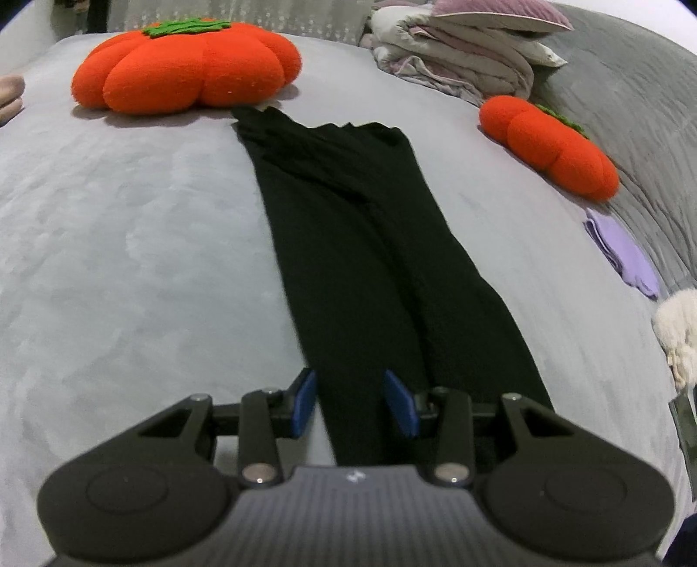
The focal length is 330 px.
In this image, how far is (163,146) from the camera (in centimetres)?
27.7

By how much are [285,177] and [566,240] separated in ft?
1.352

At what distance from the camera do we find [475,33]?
0.691 meters

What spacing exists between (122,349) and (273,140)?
24.7 centimetres

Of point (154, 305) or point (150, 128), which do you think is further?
point (150, 128)

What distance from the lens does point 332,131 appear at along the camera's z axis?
1.183 ft

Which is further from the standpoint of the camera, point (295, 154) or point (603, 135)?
point (603, 135)

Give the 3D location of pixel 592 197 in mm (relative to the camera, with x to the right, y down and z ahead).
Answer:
(544, -238, 575)

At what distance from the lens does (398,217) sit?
0.286 meters

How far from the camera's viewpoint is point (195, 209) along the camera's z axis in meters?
0.235

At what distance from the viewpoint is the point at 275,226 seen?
23.9 centimetres

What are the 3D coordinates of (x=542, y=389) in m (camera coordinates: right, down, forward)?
(0.142, 0.067, 0.212)

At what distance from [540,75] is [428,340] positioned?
1.259 m

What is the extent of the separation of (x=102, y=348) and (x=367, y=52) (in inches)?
54.81

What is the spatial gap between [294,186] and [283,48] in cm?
32.0

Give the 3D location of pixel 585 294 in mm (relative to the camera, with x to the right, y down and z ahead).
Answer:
(293, -9, 341)

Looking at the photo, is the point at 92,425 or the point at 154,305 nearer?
the point at 92,425

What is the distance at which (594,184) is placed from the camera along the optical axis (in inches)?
20.85

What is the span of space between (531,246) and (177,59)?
50.2cm

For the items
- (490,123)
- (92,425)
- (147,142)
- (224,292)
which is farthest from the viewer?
(490,123)

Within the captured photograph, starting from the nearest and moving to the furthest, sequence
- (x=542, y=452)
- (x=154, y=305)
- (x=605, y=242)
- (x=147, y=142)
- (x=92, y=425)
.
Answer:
(x=542, y=452) → (x=92, y=425) → (x=154, y=305) → (x=147, y=142) → (x=605, y=242)

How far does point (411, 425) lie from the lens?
100 millimetres

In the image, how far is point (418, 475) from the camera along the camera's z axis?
6.1 cm
